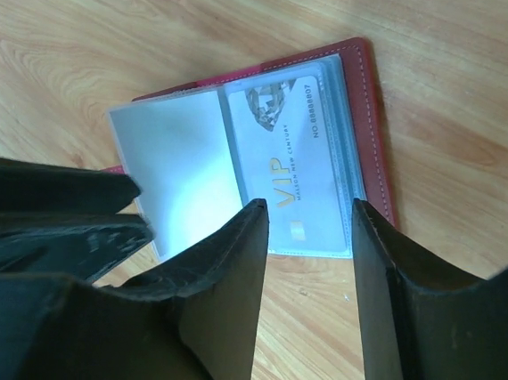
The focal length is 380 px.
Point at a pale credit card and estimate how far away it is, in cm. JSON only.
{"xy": [285, 170], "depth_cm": 19.2}
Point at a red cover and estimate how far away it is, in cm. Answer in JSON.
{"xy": [353, 48], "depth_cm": 17.2}
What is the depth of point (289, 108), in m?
0.18
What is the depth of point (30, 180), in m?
0.14
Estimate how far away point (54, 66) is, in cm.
28.9
